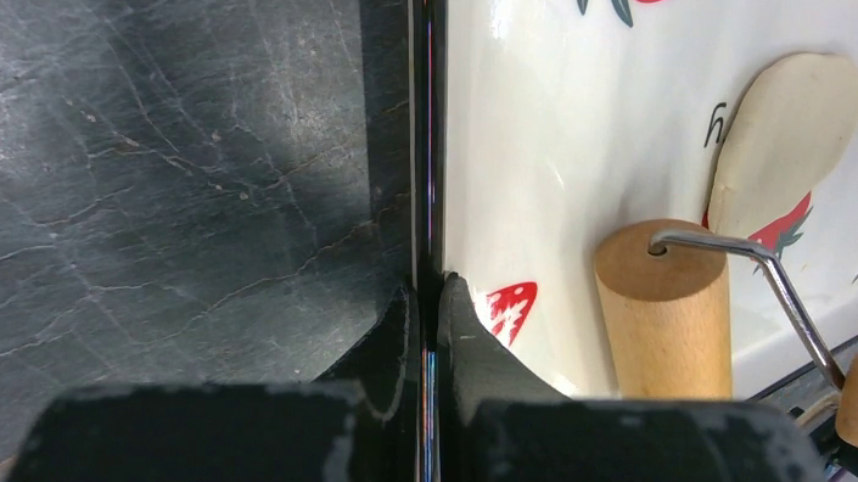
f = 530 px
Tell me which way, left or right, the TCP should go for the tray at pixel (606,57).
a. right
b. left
a
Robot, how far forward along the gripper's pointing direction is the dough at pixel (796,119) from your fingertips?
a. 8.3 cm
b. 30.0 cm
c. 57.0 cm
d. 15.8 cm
a
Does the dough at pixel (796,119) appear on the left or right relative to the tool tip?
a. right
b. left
a
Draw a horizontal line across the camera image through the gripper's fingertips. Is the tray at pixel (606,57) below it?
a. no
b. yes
a
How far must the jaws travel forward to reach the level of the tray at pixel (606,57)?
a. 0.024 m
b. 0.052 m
b
